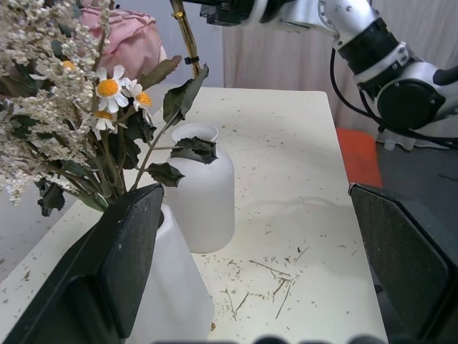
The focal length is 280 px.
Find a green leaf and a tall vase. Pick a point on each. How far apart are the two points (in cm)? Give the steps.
Green leaf: at (159, 175), depth: about 15.9 cm
Tall vase: at (202, 201), depth: about 28.0 cm
Difference across the image: about 2.9 cm
Depth difference = 28.0 - 15.9 = 12.1 cm
Distance = sqrt(difference across the image^2 + depth difference^2) = sqrt(2.9^2 + 12.1^2) = 12.4 cm
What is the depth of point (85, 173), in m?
0.146
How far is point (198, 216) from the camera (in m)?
0.291
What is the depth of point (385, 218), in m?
0.081
